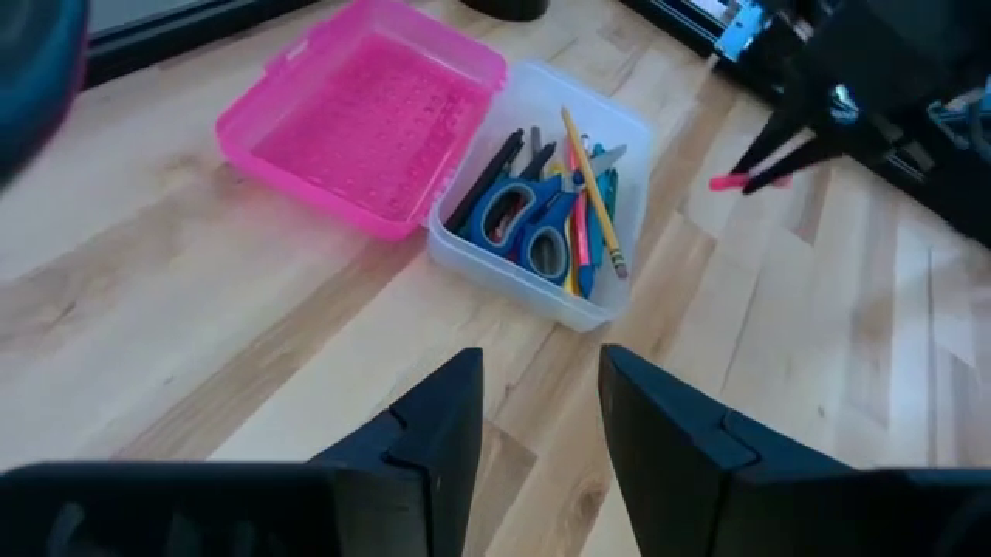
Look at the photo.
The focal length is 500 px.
**In this picture, the supply box @ (610, 302) is left of the gripper or right? Use a full sentence.**
To center on the supply box @ (610, 302), the arm must translate right.

**How far ahead along the tool axis is the supply box @ (610, 302) from the TCP? In centimetres, please. Use a full sentence.**
Along the gripper's pointing direction, the supply box @ (610, 302) lies ahead of the fingertips by 19.9 centimetres.

**How far am I from the yellow pencil @ (593, 195), measured at the fingertips? In centimetres, please. Use a full sentence.**
The distance separating the yellow pencil @ (593, 195) from the fingertips is 27.7 centimetres.

